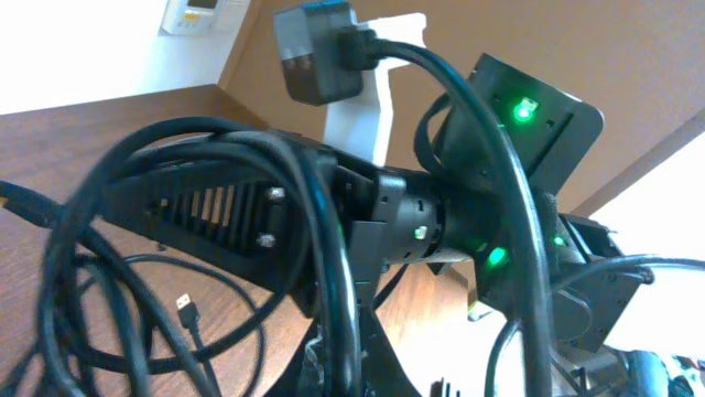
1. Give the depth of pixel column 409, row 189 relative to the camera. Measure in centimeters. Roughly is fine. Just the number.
19
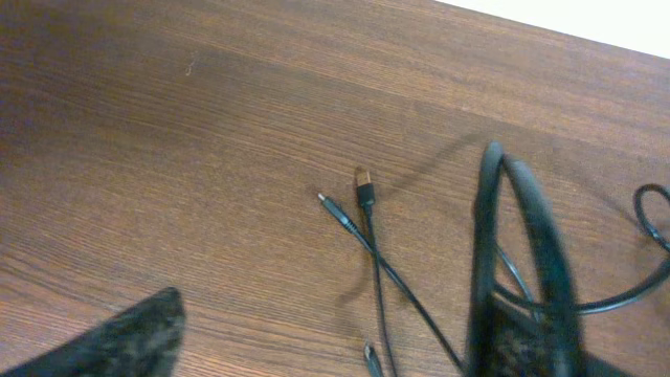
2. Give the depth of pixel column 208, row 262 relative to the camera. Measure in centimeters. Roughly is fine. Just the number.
29
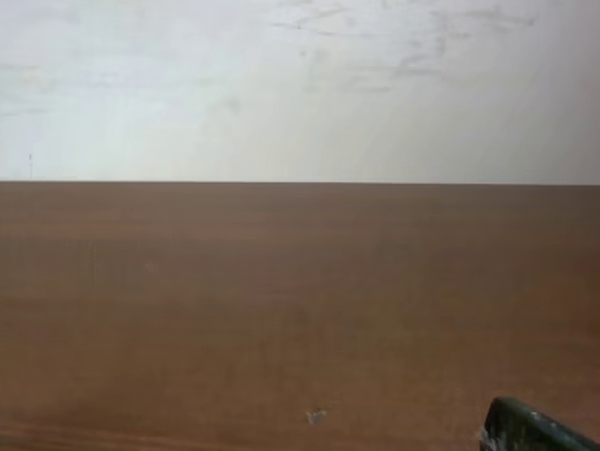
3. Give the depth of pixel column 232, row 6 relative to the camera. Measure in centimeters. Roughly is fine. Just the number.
54
